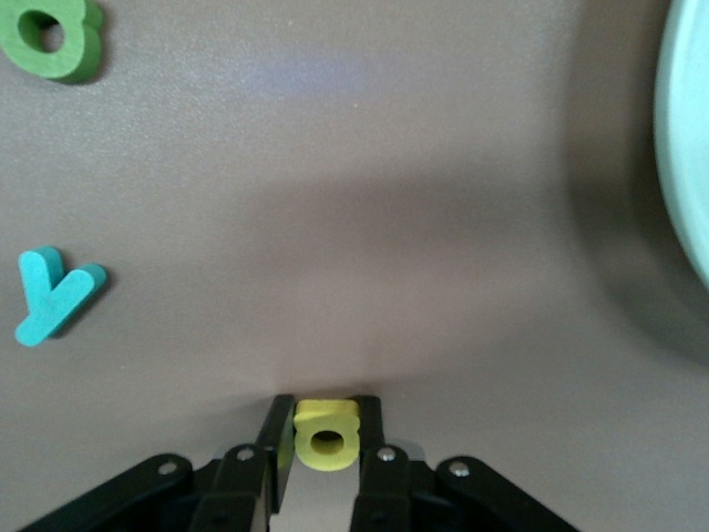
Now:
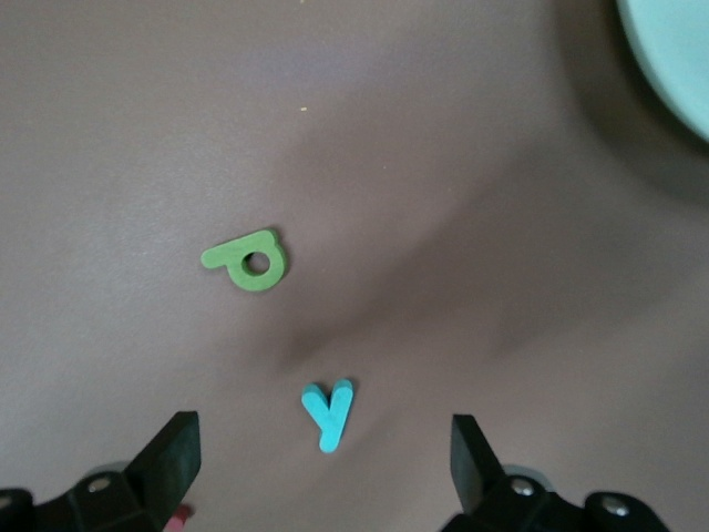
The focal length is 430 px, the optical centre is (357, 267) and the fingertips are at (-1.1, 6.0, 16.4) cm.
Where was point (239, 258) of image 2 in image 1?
[20, 8]
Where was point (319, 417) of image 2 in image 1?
[32, 292]
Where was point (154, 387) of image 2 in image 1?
out of view
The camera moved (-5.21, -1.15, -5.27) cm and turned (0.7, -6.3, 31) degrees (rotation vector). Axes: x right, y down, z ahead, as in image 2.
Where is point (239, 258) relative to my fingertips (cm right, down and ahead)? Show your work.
Same point in image 1: (20, 8)
Lens distortion: small
Corrected for the turn = (20, 8) rotated by (-0.7, 6.3, -31) degrees = (17, 216)
Shift in x = 17 − 239 = -222 px
Pixels from centre = 17 − 357 = -340 px
Depth = (focal length × move right − pixels from centre × move ahead) ÷ shift = (430 × (-5.21) − (-340) × (-5.27)) ÷ (-222) = (-2240.3 − 1791.8) ÷ (-222) = -4032.1 ÷ (-222) = 18.2 cm
Right of the camera = (x − centre x) × depth ÷ focal length = (239 − 357) × 18.2 ÷ 430 = -5.0 cm
Down from the camera = (y − centre y) × depth ÷ focal length = (258 − 267) × 18.2 ÷ 430 = -0.4 cm
Offset = (right, down, depth) − fingertips = (-5.0, -0.4, 18.2) − (-1.1, 6.0, 16.4) = (-3.9, -6.4, 1.8) cm
Would the fingertips close on that exact spot? no
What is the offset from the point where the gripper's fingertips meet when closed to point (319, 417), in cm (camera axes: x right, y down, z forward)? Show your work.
Same point in image 1: (32, 292)
Lens distortion: small
Corrected for the turn = (32, 292) rotated by (-0.7, 6.3, -31) degrees = (153, 437)
Shift in x = 153 − 319 = -166 px
Pixels from centre = 153 − 357 = -204 px
Depth = (focal length × move right − pixels from centre × move ahead) ÷ shift = (430 × (-5.21) − (-204) × (-5.27)) ÷ (-166) = (-2240.3 − 1075.08) ÷ (-166) = -3315.38 ÷ (-166) = 20.0 cm
Right of the camera = (x − centre x) × depth ÷ focal length = (319 − 357) × 20.0 ÷ 430 = -1.8 cm
Down from the camera = (y − centre y) × depth ÷ focal length = (417 − 267) × 20.0 ÷ 430 = 7.0 cm
Offset = (right, down, depth) − fingertips = (-1.8, 7.0, 20.0) − (-1.1, 6.0, 16.4) = (-0.7, 1.0, 3.6) cm
Would the fingertips close on that exact spot? no
